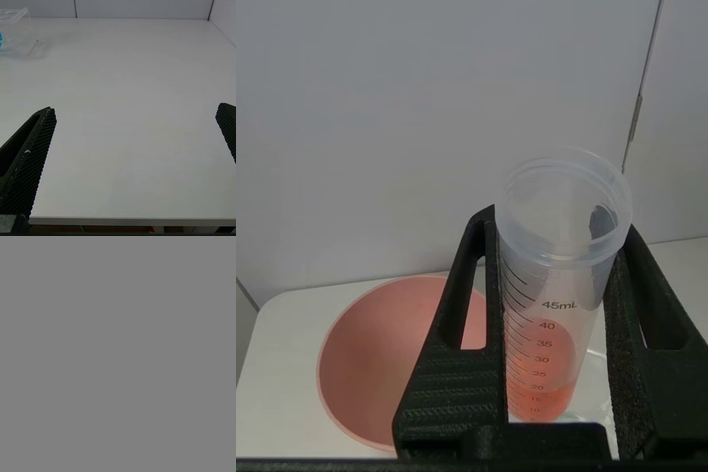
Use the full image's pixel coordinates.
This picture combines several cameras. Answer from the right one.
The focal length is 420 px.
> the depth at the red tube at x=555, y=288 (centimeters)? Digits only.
10.3
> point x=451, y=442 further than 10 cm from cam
No.
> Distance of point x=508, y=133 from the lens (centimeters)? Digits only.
36.4
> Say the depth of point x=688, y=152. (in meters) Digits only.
0.399
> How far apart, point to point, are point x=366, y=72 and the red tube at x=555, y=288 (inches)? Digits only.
10.5
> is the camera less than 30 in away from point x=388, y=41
Yes.
